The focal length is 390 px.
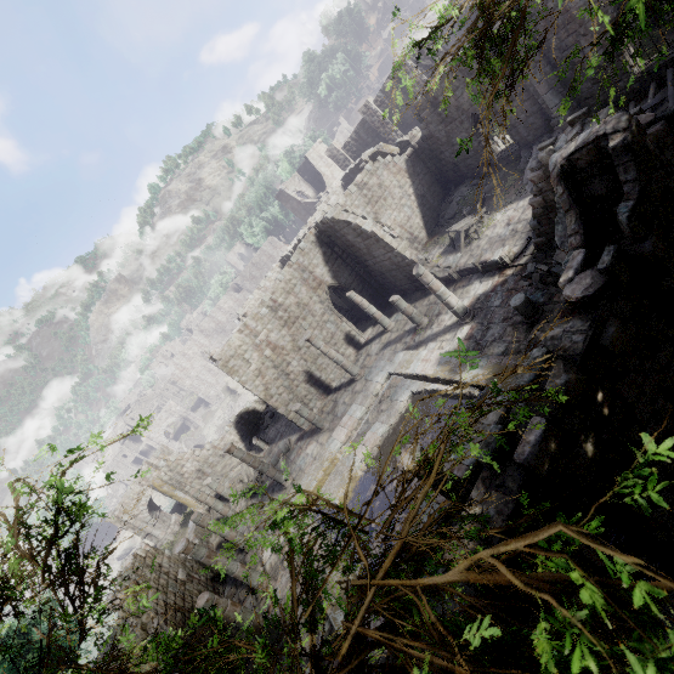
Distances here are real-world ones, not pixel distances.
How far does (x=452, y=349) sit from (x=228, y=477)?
806 inches

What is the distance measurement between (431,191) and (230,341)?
1763 cm

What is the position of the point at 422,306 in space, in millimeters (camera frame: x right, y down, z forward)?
(4766, -1697, 21521)

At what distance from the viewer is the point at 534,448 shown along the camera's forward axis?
4490 millimetres

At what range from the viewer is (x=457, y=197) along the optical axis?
2565 cm

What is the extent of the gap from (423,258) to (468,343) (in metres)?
6.73

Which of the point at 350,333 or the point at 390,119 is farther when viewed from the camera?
the point at 390,119

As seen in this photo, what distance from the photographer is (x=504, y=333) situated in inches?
556

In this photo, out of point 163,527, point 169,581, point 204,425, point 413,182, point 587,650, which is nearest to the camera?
point 587,650

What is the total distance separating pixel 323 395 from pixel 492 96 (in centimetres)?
2246

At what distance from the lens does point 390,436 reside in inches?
646

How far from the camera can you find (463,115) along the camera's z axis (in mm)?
22840

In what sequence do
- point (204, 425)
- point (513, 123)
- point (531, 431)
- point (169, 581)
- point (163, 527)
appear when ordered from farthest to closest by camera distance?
point (204, 425), point (163, 527), point (513, 123), point (169, 581), point (531, 431)

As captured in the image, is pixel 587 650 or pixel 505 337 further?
pixel 505 337

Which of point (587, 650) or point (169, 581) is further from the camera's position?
point (169, 581)

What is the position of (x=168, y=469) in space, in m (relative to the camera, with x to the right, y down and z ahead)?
(-12.76, 10.04, 29.96)

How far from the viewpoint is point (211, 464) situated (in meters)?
31.1

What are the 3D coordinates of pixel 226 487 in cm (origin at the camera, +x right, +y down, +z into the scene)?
(-744, 1019, 2654)

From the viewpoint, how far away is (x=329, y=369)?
24630mm

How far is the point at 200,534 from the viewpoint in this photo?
2446cm

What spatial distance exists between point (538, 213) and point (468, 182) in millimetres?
14312

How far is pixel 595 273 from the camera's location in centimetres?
538

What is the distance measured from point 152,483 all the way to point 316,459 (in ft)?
54.1
